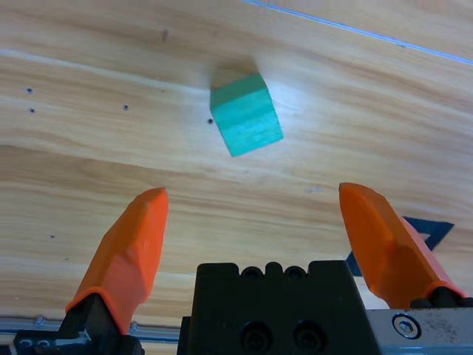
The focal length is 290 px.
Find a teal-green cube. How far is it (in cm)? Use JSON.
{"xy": [242, 109], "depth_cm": 19.2}
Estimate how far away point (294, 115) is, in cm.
24.0
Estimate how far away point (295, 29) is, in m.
0.204
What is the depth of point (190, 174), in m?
0.266
